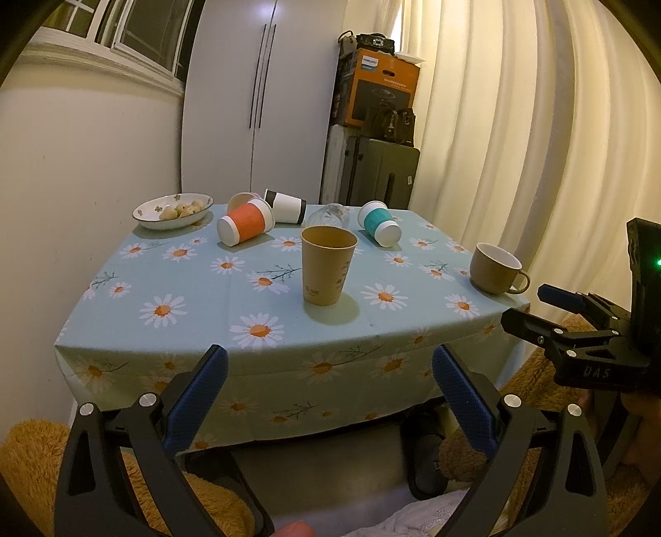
Relative to the camera, the brown paper cup seen at (327, 270) sits at a depth of 0.302 metres.
Relative to the camera, the teal cup seen at (379, 222) sits at a depth of 0.508 metres.
Relative to the camera, the orange cup seen at (244, 221) sits at a depth of 0.426 metres.
Relative to the camera, the brown mug seen at (494, 268) sits at a depth of 0.385 metres.
Relative to the camera, the daisy tablecloth seen at (198, 289) sits at a depth of 0.323 metres.
